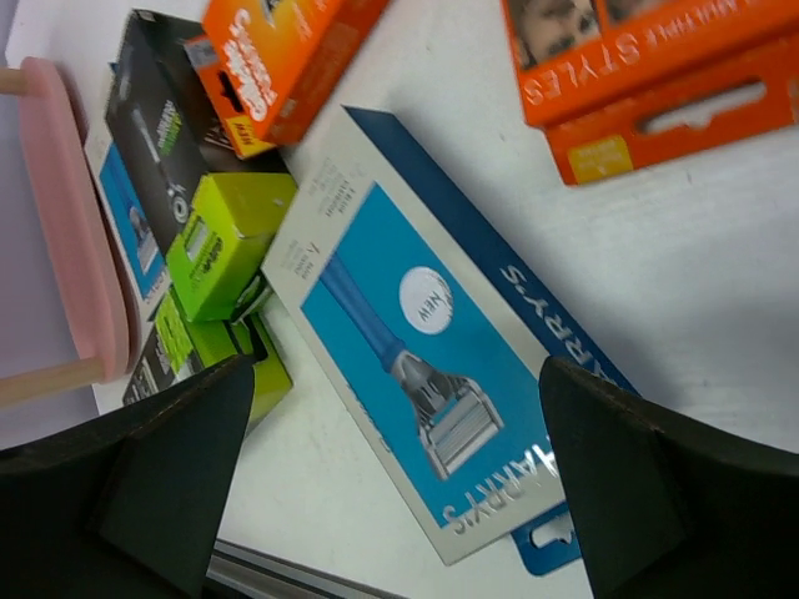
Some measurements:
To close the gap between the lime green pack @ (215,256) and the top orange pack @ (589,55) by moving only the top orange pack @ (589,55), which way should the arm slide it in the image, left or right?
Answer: Left.
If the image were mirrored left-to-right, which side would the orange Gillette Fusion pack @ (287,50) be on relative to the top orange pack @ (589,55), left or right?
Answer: Right.
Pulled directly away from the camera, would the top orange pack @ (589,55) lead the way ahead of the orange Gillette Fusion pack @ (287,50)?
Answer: No.
